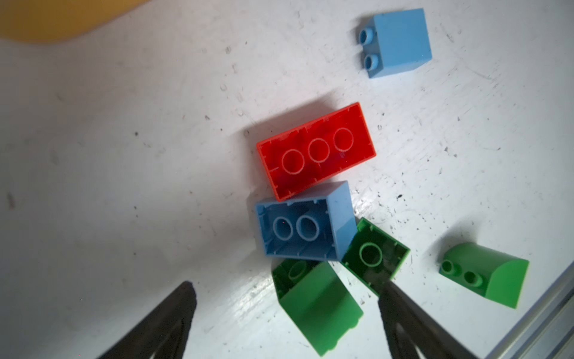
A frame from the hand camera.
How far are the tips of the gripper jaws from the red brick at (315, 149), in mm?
It measures 71 mm.
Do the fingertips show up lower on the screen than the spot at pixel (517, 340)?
Nope.
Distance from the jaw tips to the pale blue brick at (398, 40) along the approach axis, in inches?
About 3.5 in, forward only.
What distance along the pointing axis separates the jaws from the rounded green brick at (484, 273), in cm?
About 2.7 cm, forward only.
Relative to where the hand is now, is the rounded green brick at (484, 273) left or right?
Right, I think.
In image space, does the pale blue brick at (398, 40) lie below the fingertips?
Nope.
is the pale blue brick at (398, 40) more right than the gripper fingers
Yep.
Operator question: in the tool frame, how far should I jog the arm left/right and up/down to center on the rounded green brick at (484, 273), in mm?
Move the gripper 130 mm right and 24 mm down.
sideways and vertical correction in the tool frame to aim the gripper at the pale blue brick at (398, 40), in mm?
Aligning the claw with the pale blue brick at (398, 40) in the tool frame takes 74 mm right and 102 mm up.
